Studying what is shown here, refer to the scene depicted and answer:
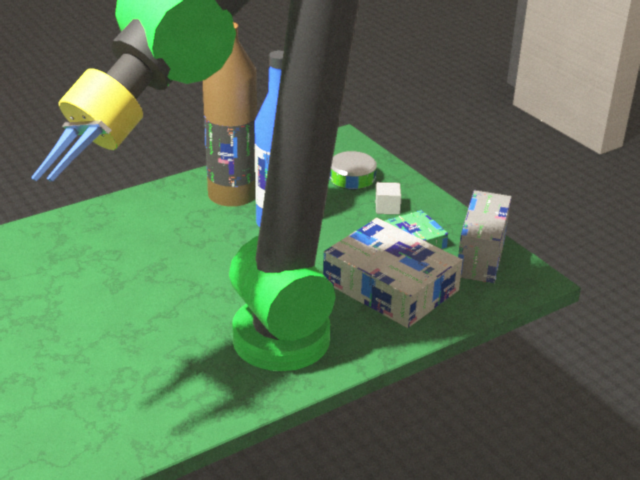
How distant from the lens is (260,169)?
1642mm

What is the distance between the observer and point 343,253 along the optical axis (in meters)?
1.55

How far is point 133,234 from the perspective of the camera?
1.68 meters

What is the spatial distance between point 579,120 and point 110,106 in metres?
2.61

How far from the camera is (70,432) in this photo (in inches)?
51.34

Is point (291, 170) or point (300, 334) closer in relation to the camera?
point (291, 170)

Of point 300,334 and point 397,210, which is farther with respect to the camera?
point 397,210

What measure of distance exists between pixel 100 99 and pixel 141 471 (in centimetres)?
45.5

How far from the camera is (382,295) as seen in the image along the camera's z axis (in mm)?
1502

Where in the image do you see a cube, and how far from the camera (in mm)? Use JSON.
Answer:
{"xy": [388, 198], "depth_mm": 1732}

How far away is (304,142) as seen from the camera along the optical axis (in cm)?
125.9

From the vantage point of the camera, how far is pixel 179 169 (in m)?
3.31

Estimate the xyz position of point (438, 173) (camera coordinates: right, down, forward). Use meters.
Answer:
(0.385, -0.216, 3.326)

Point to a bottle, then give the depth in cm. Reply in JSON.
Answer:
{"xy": [231, 130], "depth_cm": 167.8}

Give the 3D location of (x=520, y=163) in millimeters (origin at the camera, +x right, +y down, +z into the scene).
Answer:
(665, -254, 3393)

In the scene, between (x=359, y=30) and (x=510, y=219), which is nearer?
(x=510, y=219)

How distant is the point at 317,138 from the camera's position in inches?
49.56

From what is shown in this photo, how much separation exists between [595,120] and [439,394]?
54.82 inches

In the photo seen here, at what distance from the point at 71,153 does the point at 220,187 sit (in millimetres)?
628
